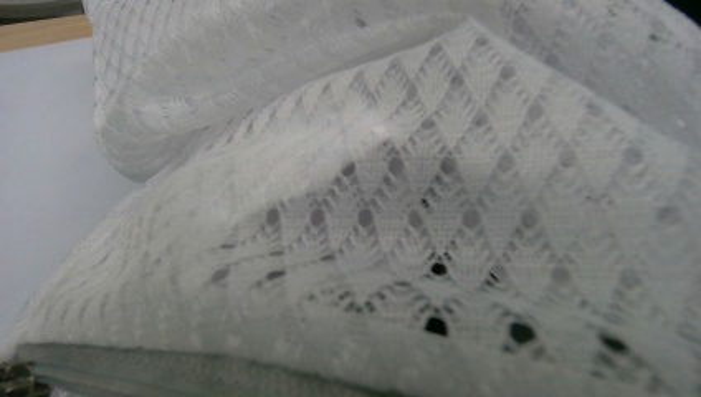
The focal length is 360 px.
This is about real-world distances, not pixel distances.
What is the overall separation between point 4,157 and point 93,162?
0.037 metres

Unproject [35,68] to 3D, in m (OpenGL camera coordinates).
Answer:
(-0.176, 0.072, -0.199)

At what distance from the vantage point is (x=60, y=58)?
0.207 meters

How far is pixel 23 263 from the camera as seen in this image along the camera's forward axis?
0.416ft

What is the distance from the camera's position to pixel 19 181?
0.149m

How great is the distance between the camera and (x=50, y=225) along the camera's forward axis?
5.41 inches

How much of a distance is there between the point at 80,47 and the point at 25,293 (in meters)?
0.167

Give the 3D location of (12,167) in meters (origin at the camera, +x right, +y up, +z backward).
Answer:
(-0.145, 0.013, -0.153)

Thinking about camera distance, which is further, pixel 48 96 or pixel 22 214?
pixel 48 96

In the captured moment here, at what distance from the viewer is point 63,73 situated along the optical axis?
0.198 meters

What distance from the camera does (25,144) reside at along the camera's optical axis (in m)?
0.162

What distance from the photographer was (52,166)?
0.156m

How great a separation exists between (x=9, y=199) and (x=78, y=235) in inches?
1.44

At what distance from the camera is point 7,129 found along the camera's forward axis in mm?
167

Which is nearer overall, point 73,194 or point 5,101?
point 73,194

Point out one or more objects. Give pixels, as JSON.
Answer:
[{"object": "mesh", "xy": [414, 205]}]

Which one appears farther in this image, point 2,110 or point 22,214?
point 2,110

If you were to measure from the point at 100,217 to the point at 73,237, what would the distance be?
0.44 inches
